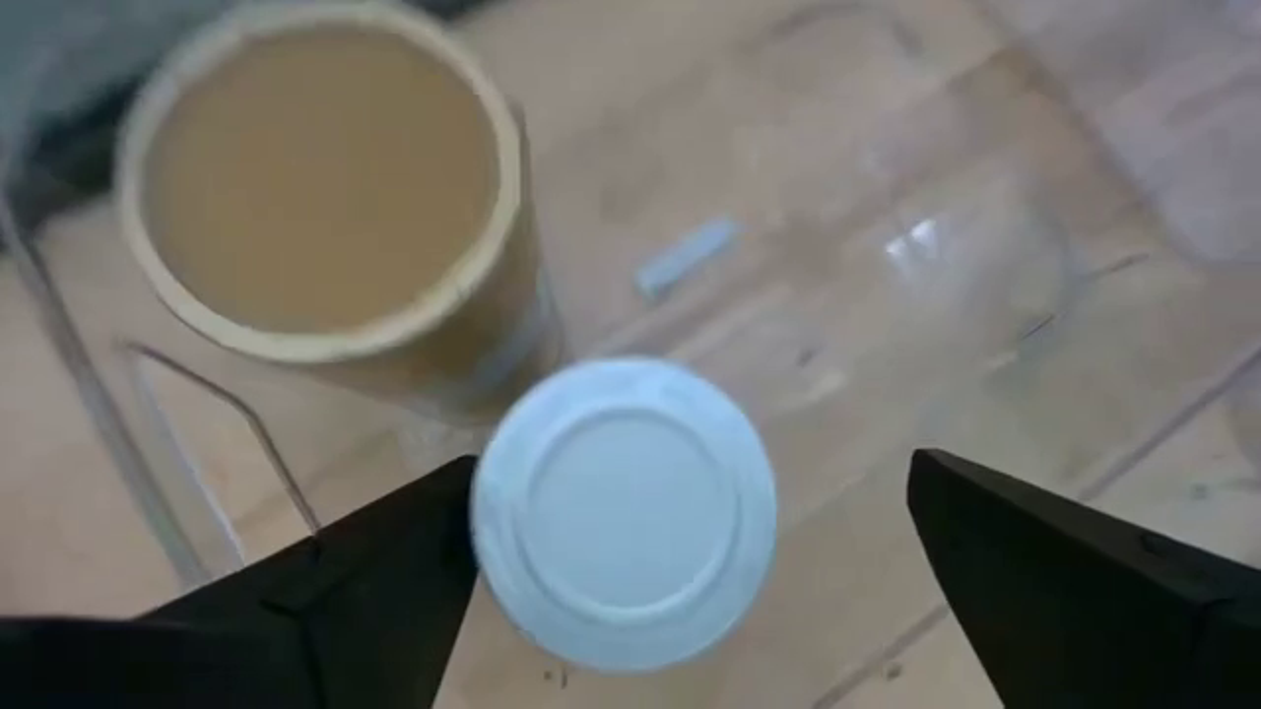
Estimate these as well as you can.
If I'm looking through this camera, how far away is the white-lidded jar @ x=621, y=507?
A) 0.08 m B) 0.16 m
Answer: A) 0.08 m
What gripper opening do I need for the white-lidded jar @ x=621, y=507, in m? Round it.
Answer: 0.04 m.
